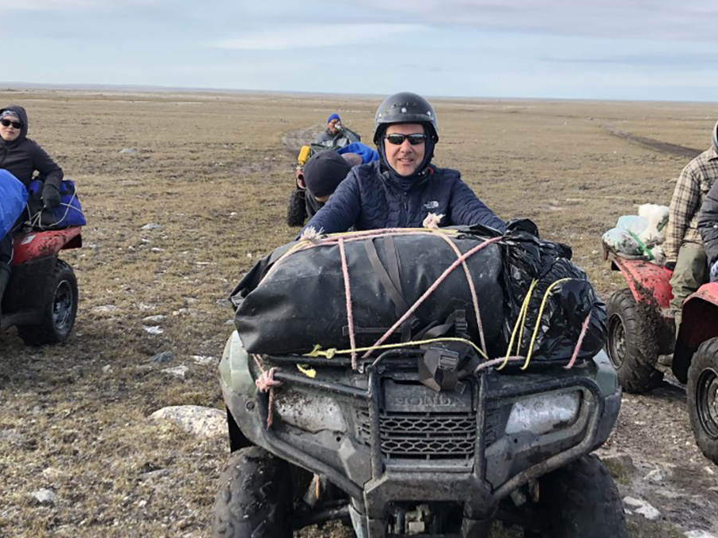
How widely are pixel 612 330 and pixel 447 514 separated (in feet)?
13.5

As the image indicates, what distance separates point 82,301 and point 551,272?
244 inches

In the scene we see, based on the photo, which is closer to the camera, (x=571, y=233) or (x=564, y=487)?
(x=564, y=487)

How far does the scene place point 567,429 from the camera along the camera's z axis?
282 cm

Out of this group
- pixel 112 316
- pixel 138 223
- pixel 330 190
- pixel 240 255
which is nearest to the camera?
pixel 330 190

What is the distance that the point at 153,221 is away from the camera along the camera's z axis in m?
13.0

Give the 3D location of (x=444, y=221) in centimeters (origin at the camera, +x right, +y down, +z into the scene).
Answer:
(43, -24, 418)

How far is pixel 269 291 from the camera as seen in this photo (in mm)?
2868

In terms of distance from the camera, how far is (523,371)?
290cm

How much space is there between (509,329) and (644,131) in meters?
56.6

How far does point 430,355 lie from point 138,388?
3681 mm

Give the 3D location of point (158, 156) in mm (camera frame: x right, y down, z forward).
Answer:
(-6128, -3453, 25376)

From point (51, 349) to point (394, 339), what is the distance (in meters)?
4.68

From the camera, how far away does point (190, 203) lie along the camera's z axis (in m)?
15.3

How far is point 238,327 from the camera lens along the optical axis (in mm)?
2913

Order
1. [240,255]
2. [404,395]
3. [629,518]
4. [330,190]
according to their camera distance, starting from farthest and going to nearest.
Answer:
1. [240,255]
2. [330,190]
3. [629,518]
4. [404,395]

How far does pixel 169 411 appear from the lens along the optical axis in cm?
529

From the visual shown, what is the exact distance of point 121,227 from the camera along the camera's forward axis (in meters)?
12.3

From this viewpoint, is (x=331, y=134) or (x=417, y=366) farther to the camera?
(x=331, y=134)

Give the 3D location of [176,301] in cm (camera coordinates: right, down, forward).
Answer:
(-181, 33, 822)

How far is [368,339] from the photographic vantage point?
287 cm

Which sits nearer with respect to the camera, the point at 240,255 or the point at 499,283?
the point at 499,283

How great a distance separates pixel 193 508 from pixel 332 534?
74 cm
